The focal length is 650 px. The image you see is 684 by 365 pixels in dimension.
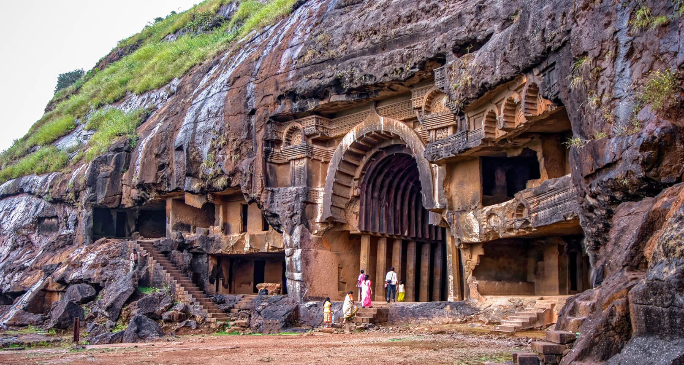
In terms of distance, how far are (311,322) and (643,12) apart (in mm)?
12623

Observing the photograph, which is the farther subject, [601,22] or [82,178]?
[82,178]

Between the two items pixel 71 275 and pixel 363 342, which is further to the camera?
pixel 71 275

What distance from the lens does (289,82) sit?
21000 mm

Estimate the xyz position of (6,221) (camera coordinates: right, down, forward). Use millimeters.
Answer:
(-15502, 1785, 30219)

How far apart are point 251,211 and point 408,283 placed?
6.73 metres

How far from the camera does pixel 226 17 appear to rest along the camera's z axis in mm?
40688

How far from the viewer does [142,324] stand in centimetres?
1767

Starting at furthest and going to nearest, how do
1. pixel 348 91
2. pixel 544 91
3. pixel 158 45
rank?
pixel 158 45 → pixel 348 91 → pixel 544 91

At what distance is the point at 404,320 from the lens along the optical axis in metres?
16.7

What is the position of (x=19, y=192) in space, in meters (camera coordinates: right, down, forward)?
(-15.33, 0.47, 31.09)

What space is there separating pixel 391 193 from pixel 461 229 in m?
4.97

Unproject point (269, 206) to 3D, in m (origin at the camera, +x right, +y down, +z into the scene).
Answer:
(-2.38, 0.79, 21.36)

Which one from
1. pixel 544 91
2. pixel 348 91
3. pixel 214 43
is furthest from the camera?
pixel 214 43

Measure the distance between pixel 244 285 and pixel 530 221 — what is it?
14.1m

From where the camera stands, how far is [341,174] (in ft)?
69.0

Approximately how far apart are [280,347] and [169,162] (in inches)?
546

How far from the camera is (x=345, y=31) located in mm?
20328

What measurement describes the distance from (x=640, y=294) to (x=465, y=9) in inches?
457

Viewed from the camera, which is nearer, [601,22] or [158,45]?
[601,22]

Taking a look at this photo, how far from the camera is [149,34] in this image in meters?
48.1

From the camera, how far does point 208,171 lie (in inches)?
922

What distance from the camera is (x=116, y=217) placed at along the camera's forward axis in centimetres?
2933
